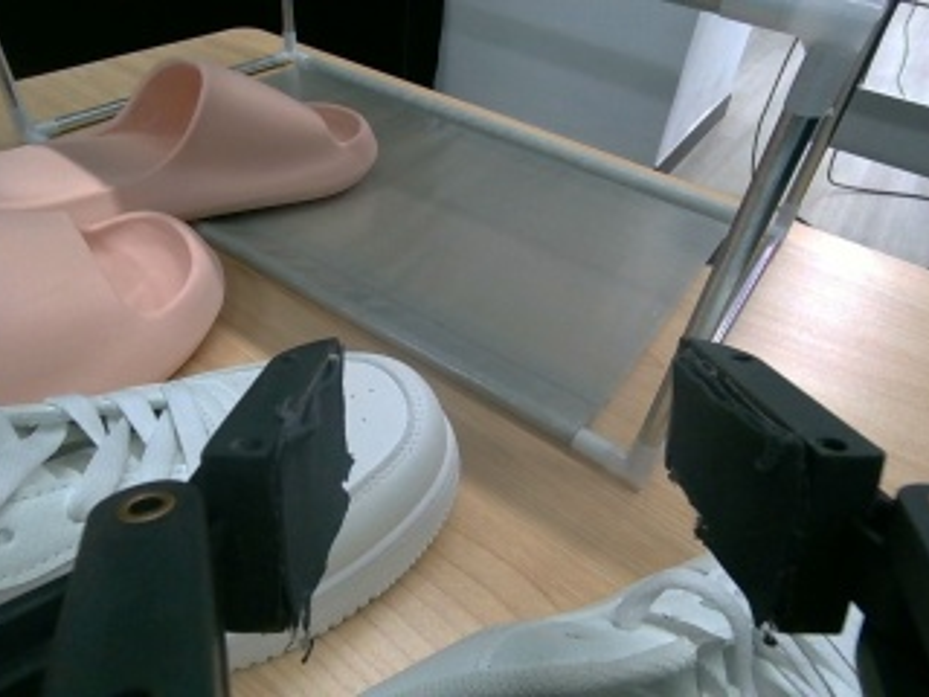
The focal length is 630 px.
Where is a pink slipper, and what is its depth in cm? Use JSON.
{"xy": [213, 146], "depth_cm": 36.6}
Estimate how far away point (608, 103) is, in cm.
172.2
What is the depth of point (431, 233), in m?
0.406
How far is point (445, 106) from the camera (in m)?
0.545
